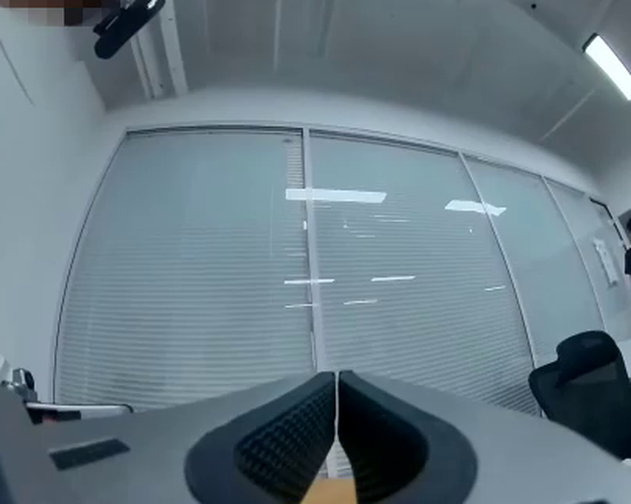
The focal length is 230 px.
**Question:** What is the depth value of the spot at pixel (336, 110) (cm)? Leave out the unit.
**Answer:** 143.5

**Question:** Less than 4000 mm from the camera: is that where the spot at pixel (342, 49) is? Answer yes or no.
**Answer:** Yes

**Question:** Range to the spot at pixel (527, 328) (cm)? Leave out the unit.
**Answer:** 93.2

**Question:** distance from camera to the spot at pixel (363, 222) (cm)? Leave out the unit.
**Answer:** 106.1

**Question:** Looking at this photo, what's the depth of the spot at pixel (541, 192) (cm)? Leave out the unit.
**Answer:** 149.2

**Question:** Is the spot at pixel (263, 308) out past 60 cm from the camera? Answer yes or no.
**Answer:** Yes

